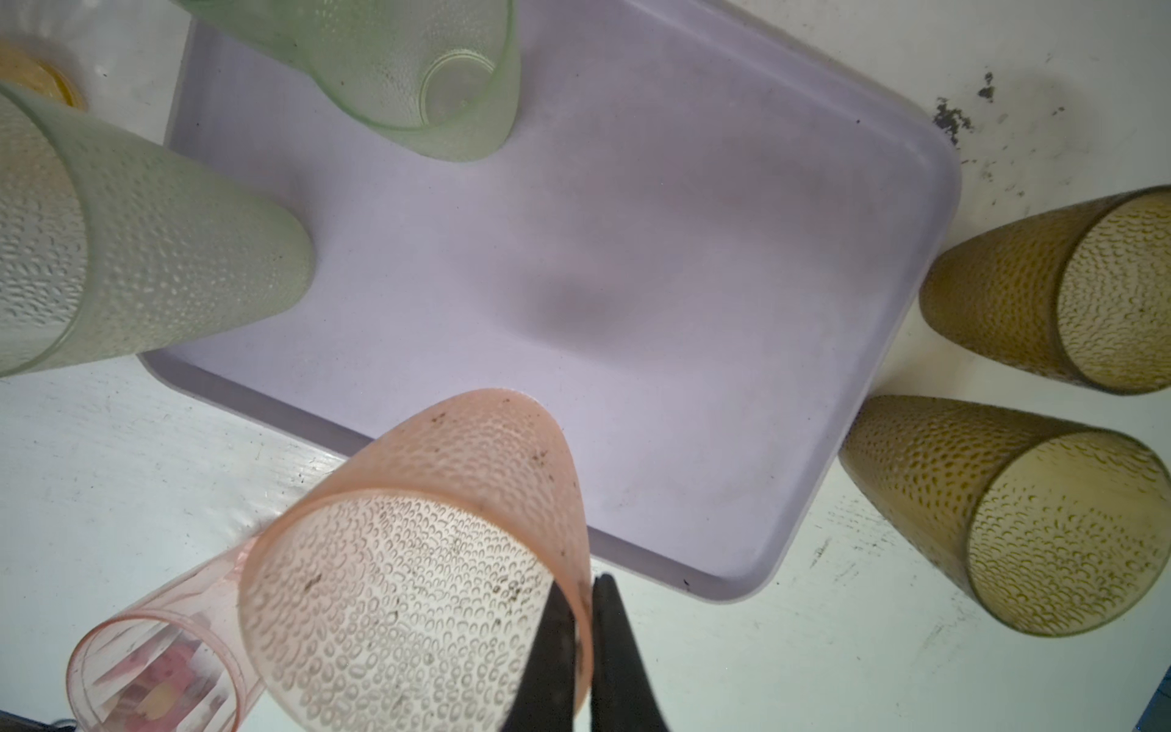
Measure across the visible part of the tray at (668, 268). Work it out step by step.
Physical span ≈ 38.7 cm
Edges: (179, 91), (876, 369)
Span in the image = √((876 − 179)² + (369 − 91)²) = 750 px
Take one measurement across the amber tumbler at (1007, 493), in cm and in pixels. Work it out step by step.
Physical span ≈ 7.1 cm
Edges: (984, 606), (1024, 412)
Span in the image = √((1024 − 984)² + (606 − 412)²) = 198 px
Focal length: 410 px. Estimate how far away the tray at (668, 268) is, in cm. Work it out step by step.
Distance from the camera = focal length × physical span / span in the image = 410 × 38.7 / 750 = 21.2 cm
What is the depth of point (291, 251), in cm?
19.8
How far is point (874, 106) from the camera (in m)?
0.209
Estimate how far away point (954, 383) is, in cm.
23.7
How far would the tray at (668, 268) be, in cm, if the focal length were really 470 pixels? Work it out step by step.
Distance from the camera = focal length × physical span / span in the image = 470 × 38.7 / 750 = 24.3 cm
